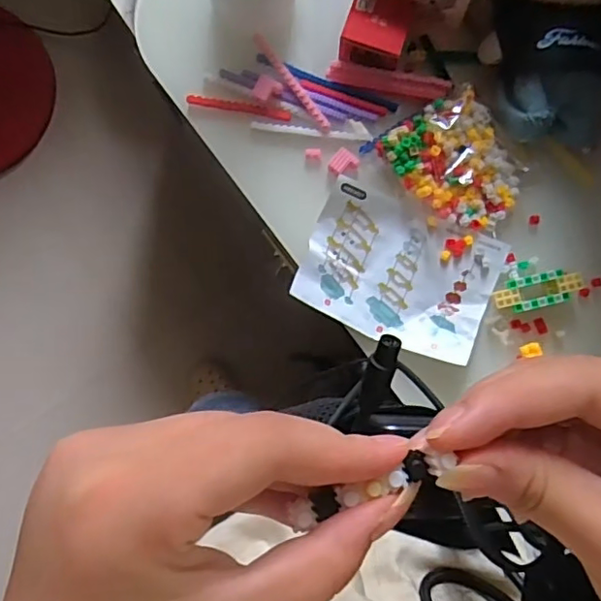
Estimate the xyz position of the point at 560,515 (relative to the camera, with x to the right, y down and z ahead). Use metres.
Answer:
(0.072, 0.060, 0.156)

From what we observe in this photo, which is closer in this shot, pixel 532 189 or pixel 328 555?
pixel 328 555

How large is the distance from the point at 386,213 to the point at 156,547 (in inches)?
16.53

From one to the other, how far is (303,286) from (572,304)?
0.24m

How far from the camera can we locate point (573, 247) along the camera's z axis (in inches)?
19.94

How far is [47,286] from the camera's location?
1.35 m

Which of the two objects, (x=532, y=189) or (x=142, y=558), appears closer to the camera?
(x=142, y=558)

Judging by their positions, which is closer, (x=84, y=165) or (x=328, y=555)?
(x=328, y=555)

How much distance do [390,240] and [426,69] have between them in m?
0.16

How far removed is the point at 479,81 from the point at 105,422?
3.626ft

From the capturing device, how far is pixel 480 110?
0.48m

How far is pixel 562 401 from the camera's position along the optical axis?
152 millimetres

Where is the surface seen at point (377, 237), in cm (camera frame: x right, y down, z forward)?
(6.9, -5.7, 50.7)

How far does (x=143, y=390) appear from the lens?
131.2 centimetres

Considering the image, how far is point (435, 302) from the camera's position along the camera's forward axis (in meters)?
0.50

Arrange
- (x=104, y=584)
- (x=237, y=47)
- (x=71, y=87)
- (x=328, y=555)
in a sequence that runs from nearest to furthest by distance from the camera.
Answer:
(x=104, y=584)
(x=328, y=555)
(x=237, y=47)
(x=71, y=87)

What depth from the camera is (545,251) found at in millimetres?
508

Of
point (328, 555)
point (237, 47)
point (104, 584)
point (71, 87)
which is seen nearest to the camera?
point (104, 584)

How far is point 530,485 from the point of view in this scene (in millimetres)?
157

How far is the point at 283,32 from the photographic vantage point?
0.51 m

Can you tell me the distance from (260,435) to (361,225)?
15.14 inches

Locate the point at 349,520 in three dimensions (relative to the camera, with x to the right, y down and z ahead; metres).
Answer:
(0.013, 0.059, 0.151)

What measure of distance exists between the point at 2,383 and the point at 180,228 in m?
0.58
